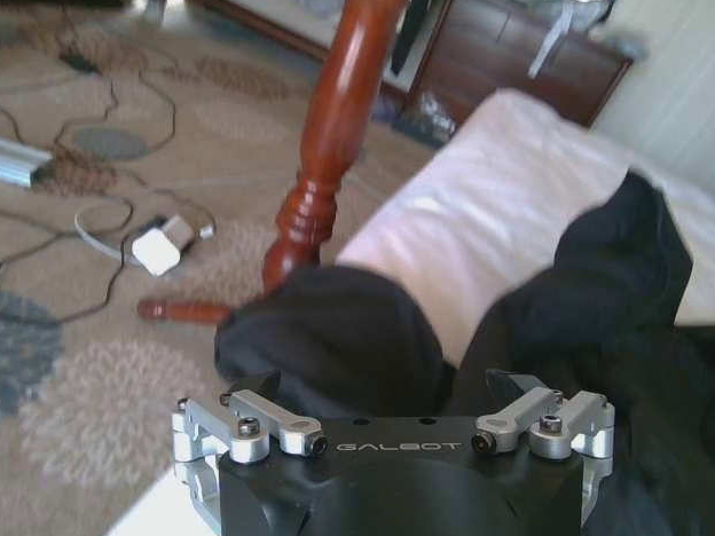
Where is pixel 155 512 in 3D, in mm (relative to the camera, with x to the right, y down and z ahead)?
(-105, 127, 232)

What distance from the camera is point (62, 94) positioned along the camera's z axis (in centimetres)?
178.8

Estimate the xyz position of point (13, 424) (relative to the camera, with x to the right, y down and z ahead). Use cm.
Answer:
(-61.4, 27.9, 79.9)

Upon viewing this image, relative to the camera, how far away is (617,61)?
261.4 cm

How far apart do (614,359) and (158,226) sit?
46.15 inches

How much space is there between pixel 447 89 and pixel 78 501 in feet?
9.704

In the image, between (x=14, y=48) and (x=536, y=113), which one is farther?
(x=14, y=48)

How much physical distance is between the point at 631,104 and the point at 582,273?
132.01 inches

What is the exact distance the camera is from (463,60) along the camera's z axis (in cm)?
290.2

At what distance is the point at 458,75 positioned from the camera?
116.17 inches

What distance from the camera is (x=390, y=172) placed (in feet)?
7.729

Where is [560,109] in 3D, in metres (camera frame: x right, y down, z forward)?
(1.270, -0.991, 2.810)

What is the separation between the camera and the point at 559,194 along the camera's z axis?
0.828 meters

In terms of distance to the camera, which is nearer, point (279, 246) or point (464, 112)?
point (279, 246)

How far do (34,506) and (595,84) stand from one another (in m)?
3.151

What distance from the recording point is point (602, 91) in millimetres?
2705

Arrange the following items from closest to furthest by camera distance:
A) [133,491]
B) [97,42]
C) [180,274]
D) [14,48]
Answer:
[133,491] → [180,274] → [14,48] → [97,42]

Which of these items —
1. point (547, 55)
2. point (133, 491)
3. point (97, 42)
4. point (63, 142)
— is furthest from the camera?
point (547, 55)

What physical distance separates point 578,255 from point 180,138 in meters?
1.778

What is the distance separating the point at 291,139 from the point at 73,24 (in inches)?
53.59

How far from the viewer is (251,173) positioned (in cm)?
182.6

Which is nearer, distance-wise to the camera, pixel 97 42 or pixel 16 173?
pixel 16 173

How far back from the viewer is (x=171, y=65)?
2450mm
